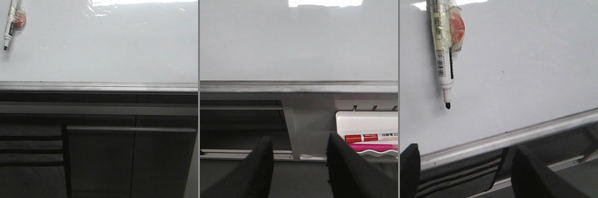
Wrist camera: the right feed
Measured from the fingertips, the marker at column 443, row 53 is 4.1 in away.
